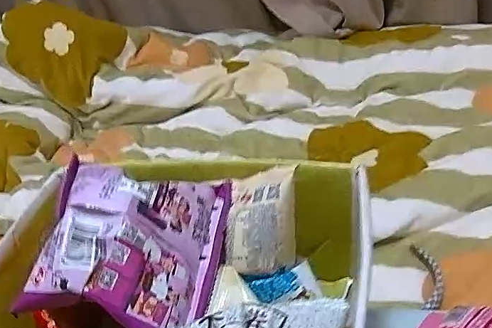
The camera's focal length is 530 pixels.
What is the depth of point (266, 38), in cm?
132.0
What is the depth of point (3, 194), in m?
0.927
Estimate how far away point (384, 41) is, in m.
1.055
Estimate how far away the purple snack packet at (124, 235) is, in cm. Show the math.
Physical size ≈ 7.8 cm
Edge pixels: (110, 315), (134, 180)
Apparent size = sqrt((134 - 110)^2 + (315 - 180)^2) = 137 px
Depth = focal length * physical size / apparent size = 530 * 7.8 / 137 = 30.2 cm
